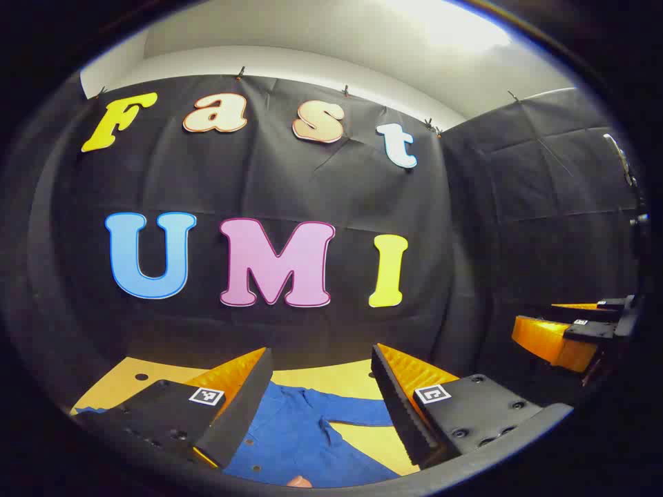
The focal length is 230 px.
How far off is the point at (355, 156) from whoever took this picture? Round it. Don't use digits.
twenty-eight inches
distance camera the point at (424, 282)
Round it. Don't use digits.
twenty-nine inches
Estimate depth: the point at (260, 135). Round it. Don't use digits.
twenty-four inches
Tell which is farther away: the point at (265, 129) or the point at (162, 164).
the point at (265, 129)
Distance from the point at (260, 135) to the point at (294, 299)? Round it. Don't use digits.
twenty-four inches
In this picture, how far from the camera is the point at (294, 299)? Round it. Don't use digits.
twenty-six inches
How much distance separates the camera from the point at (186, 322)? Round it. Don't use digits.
twenty-two inches
